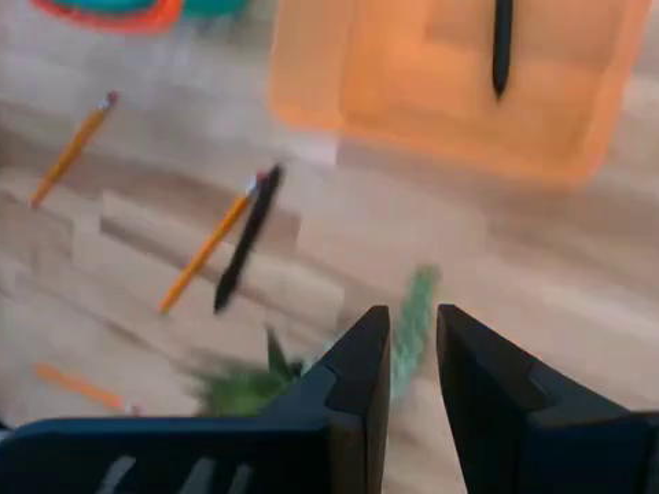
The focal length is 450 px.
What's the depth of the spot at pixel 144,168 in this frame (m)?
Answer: 0.427 m
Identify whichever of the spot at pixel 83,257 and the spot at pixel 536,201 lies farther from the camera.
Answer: the spot at pixel 83,257
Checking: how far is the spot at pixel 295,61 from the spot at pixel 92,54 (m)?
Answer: 0.232 m
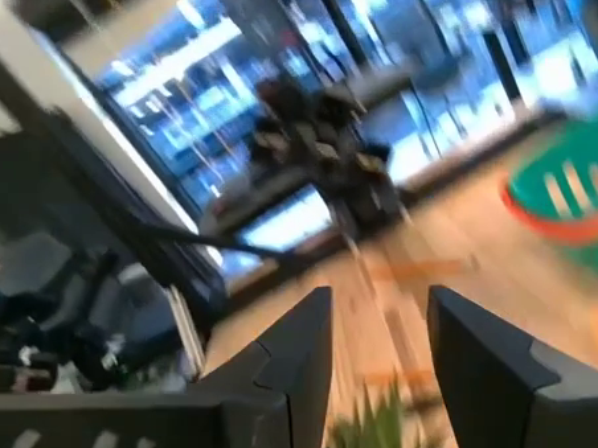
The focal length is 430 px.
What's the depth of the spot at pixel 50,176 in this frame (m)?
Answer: 3.287 m
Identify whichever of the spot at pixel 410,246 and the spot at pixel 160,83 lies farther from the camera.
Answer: the spot at pixel 160,83
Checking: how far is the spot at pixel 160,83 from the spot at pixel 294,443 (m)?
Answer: 3.948 m
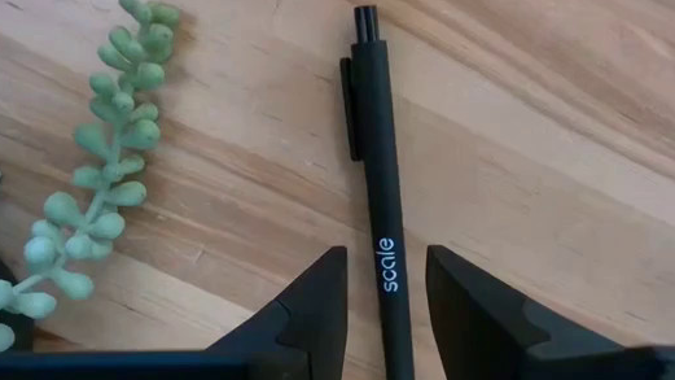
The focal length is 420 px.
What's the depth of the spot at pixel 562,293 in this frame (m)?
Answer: 0.136 m
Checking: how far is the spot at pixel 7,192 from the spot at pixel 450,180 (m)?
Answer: 0.148 m
